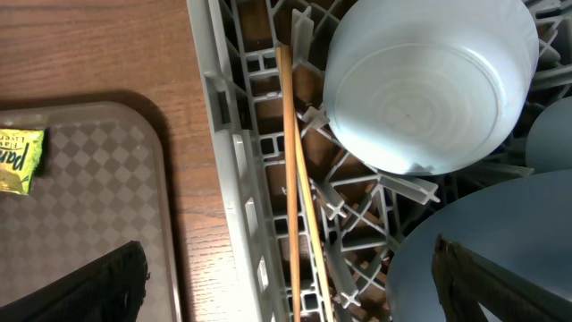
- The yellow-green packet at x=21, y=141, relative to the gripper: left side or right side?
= left
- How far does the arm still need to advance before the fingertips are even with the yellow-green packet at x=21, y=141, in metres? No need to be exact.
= 0.16
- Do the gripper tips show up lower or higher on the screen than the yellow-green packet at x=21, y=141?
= lower
